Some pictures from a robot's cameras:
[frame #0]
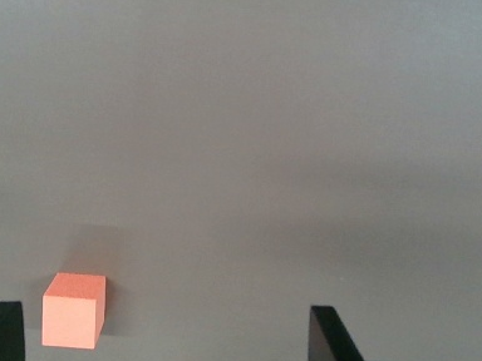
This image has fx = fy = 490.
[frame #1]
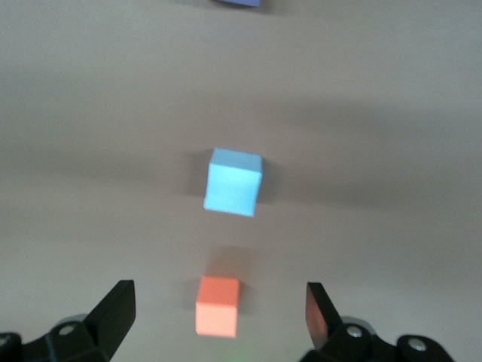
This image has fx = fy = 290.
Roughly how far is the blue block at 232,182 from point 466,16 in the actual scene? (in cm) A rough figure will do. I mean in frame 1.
32
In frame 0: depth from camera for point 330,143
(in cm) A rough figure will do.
58
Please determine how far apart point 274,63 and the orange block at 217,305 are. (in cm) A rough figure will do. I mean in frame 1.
34
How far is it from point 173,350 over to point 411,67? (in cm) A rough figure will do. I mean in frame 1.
61
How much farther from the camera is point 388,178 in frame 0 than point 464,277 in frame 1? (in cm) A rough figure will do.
13
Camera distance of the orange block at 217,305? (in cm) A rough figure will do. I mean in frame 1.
43
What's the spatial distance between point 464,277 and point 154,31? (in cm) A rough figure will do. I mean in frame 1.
58
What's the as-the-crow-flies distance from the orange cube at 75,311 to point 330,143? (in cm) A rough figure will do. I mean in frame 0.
35
